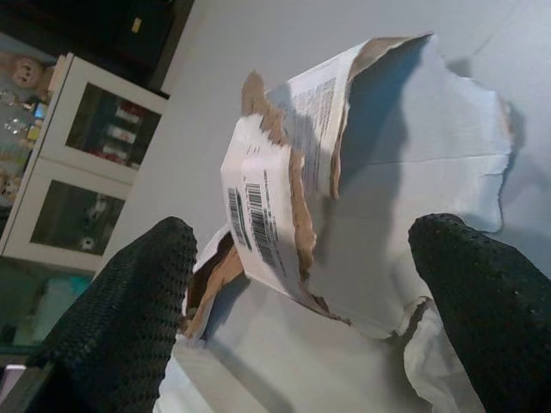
Between the surface at 178,367 and the surface at 403,181, what's closest to the camera?
Comparing how far the surface at 178,367 and the surface at 403,181 are from the camera, the nearer is the surface at 403,181.
So how much further back is the surface at 394,175 than the surface at 475,323, then?
With the surface at 475,323 set to zero depth, the surface at 394,175 sits at 7.7 cm.
So how far away from us is the surface at 398,72 in this picture?
The range from the camera to the surface at 398,72 is 15.1 cm.
What's the z-distance of the surface at 149,376 from the camera?
Seen from the camera, the surface at 149,376 lies at a depth of 7.1 cm.
Measure how far the surface at 403,181 and the surface at 178,367 are from each other.
The surface at 403,181 and the surface at 178,367 sit about 17.5 cm from each other.
Tell me the distance from the camera to the surface at 134,297.
The surface at 134,297 has a depth from the camera of 6.8 cm.
how far away is the surface at 394,175 from the surface at 134,297
Measured point to point, the surface at 134,297 and the surface at 394,175 are 11.7 cm apart.
